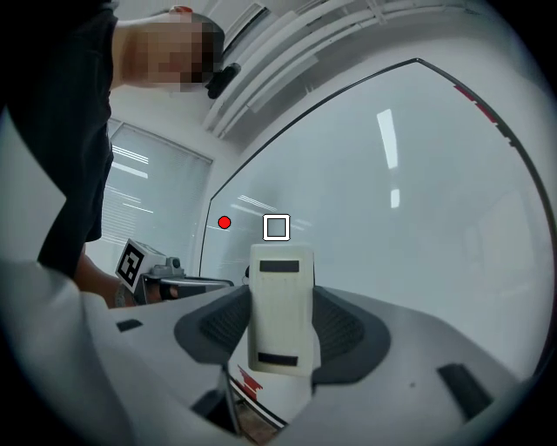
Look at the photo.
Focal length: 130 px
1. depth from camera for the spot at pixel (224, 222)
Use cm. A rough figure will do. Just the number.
59
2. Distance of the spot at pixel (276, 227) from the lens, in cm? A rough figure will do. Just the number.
33
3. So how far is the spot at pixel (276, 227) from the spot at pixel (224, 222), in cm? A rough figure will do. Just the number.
36
